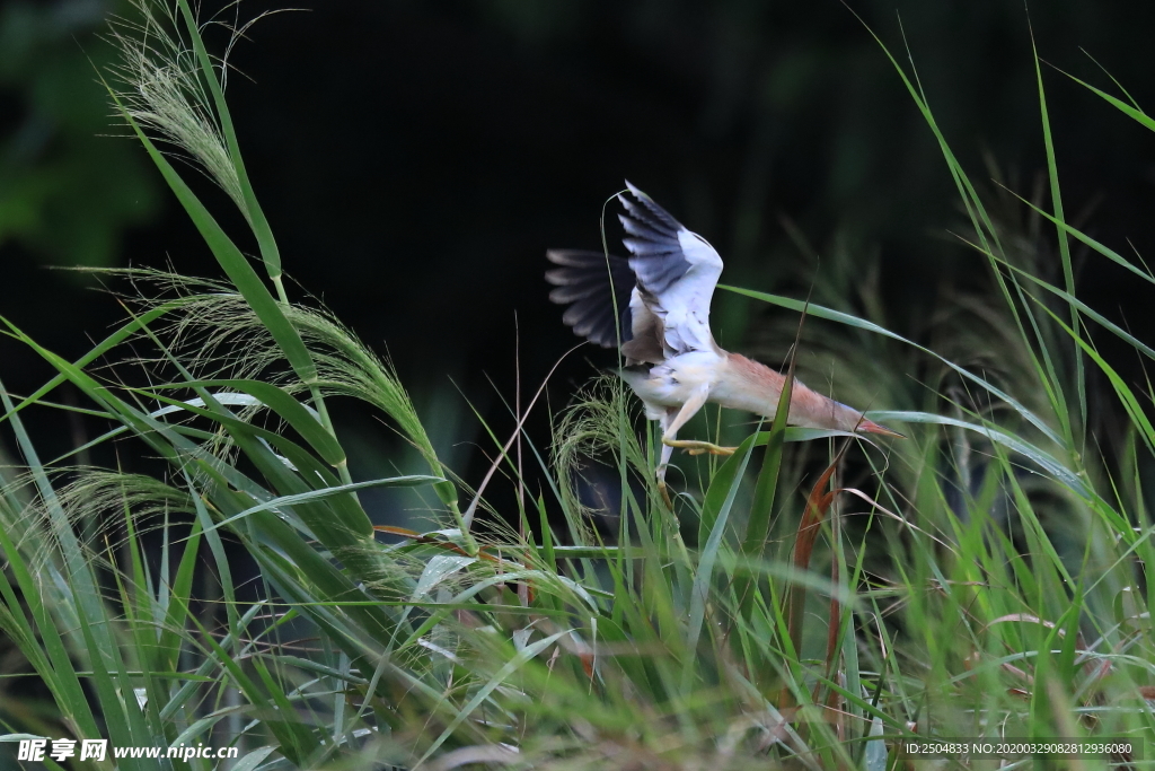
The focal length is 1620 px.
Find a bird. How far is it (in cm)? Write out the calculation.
Pixel: (673, 330)
Edges: (548, 250), (899, 437)
Size in pixels = √((899 − 548)² + (437 − 250)²) = 398 px
Real size ≈ 45.0 cm
Distance = focal length × real size ÷ size in pixels = 1620 × 45.0 ÷ 398 = 183.2 cm
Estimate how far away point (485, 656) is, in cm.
143.2
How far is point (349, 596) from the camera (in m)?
1.496
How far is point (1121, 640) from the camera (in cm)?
153.2
